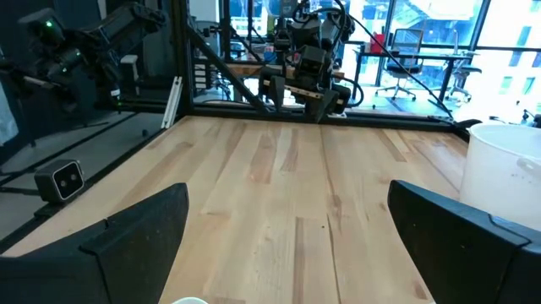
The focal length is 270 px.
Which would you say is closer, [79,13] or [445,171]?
[445,171]

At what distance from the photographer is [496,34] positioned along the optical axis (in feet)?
13.621

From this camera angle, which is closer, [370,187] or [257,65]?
[370,187]

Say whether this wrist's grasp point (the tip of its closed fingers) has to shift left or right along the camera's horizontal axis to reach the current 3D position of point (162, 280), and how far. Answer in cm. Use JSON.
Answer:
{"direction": "left", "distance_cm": 4.4}

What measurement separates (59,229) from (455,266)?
413 millimetres

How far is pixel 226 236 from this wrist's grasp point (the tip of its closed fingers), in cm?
25.3

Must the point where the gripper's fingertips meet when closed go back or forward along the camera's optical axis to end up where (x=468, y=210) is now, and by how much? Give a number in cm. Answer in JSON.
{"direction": "back", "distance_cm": 3.2}

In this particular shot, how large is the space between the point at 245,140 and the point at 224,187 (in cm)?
20.1

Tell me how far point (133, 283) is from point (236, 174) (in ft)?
1.344

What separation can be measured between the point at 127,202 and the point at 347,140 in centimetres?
47.3

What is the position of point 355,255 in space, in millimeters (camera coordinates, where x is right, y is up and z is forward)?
(100, -122, 317)

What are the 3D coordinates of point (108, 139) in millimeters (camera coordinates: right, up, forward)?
(-1658, 112, 2815)

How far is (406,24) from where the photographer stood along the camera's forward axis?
428.1 cm

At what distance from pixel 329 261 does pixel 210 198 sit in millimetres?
194

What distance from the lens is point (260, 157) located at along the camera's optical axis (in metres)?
0.543

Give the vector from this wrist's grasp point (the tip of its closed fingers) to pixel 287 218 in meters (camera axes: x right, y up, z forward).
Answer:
(0.014, -0.074, 0.265)

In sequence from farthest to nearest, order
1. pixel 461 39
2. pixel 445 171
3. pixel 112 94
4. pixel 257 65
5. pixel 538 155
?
pixel 461 39 > pixel 257 65 > pixel 112 94 > pixel 445 171 > pixel 538 155

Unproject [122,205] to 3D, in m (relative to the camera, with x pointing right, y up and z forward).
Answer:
(-0.208, -0.078, 0.386)

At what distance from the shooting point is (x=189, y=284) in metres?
0.274

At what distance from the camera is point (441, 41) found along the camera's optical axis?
4.307 metres

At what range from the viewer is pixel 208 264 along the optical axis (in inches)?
11.69

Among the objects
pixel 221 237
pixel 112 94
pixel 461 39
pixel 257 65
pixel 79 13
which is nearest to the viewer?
pixel 221 237

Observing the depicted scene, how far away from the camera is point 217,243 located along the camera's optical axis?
32.6cm

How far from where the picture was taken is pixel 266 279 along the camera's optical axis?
282mm

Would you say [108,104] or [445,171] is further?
[108,104]

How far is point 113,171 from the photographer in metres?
0.472

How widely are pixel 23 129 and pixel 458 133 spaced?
3.306m
